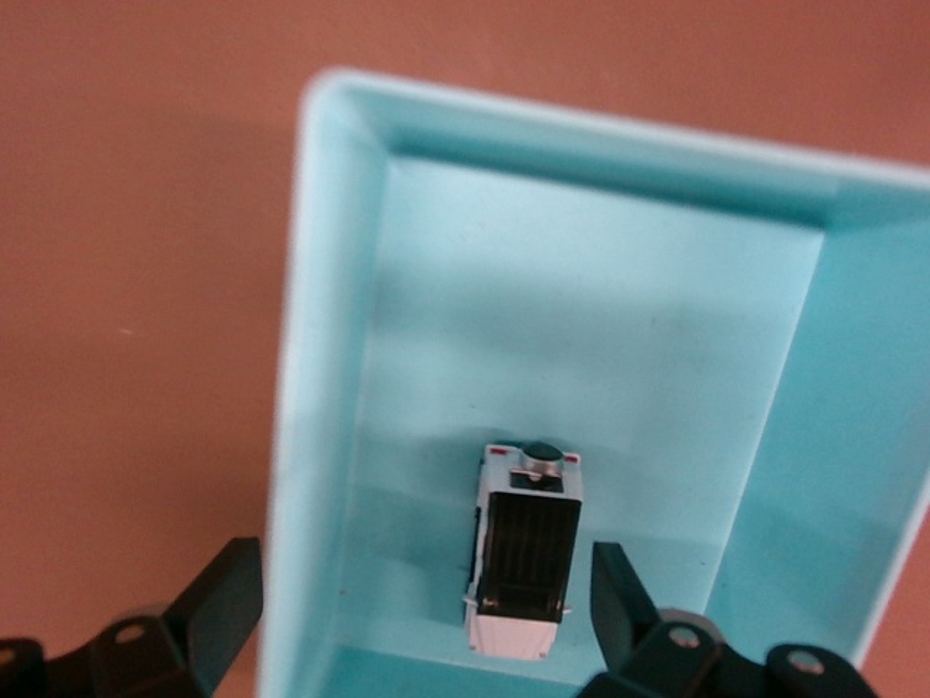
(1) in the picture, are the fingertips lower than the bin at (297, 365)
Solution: Yes.
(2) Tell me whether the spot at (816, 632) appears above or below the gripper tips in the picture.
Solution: The spot at (816, 632) appears below the gripper tips in the picture.
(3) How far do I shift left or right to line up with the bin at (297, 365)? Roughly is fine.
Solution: The horizontal offset in the image from the tool tip to the bin at (297, 365) is 51 millimetres to the left.
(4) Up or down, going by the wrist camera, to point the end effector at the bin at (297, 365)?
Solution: In my own camera frame, to point at the bin at (297, 365) I have to go up.
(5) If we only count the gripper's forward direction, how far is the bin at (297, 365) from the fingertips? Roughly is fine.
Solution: The forward distance from the fingertips along the gripper's axis to the bin at (297, 365) is 45 millimetres.
